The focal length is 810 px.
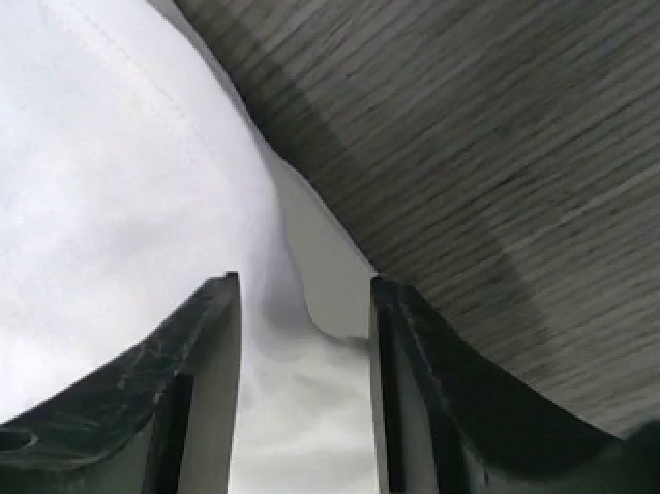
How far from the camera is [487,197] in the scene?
0.541 ft

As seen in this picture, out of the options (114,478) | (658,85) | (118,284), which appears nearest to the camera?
(114,478)

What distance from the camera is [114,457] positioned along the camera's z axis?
6.8 centimetres

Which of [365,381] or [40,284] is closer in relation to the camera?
[365,381]

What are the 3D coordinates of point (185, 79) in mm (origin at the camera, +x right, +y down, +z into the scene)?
(-31, -36, 170)

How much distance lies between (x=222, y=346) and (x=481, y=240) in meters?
0.077

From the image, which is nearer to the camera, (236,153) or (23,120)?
(236,153)

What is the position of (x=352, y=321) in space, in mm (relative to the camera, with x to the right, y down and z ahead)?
(5, 16, 174)

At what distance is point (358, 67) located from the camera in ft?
0.554

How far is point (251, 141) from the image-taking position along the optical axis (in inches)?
6.56

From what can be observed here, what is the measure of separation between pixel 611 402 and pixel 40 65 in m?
0.150

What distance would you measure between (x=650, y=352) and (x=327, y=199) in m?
0.074

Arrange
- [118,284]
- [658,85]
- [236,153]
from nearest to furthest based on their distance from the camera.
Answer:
[658,85]
[236,153]
[118,284]

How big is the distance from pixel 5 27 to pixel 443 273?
12.2 centimetres

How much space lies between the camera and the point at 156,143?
18.0 cm

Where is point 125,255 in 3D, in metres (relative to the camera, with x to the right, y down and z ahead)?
(-0.049, 0.002, 0.193)

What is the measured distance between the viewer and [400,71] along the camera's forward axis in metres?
0.165

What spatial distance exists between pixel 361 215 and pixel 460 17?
0.048 meters

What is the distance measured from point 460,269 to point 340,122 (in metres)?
0.041

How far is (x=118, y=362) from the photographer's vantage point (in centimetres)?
10.2

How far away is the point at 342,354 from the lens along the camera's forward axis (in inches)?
6.90

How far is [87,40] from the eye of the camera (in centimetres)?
18.1

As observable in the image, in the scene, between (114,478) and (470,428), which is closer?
(114,478)
